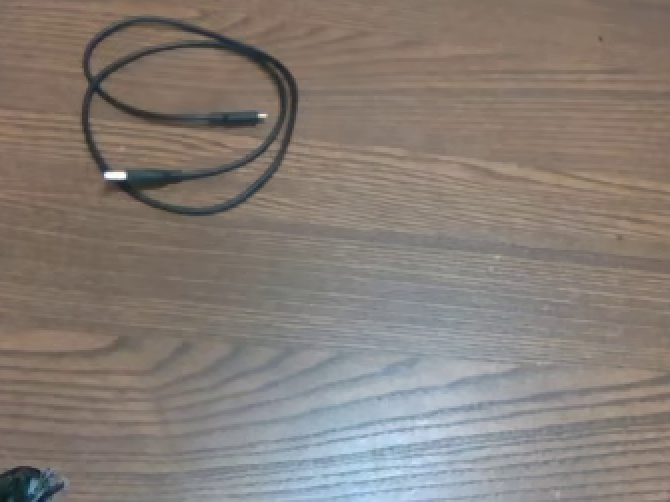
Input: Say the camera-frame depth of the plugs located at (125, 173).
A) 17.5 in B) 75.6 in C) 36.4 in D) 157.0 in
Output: A) 17.5 in
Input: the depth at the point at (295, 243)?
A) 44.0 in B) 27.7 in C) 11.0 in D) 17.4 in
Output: D) 17.4 in
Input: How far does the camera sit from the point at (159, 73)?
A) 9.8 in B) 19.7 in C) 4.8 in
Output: B) 19.7 in
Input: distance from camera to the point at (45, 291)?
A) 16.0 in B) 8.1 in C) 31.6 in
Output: A) 16.0 in
